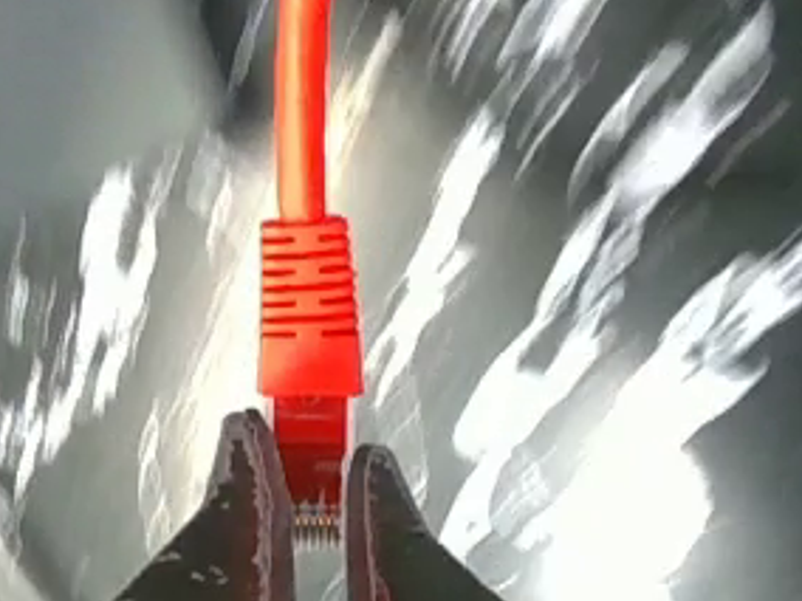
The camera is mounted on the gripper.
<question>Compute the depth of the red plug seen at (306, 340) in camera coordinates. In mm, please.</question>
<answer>136 millimeters</answer>
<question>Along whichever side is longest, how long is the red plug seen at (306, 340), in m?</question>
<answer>0.036 meters</answer>
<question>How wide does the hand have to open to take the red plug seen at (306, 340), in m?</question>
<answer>0.012 meters</answer>
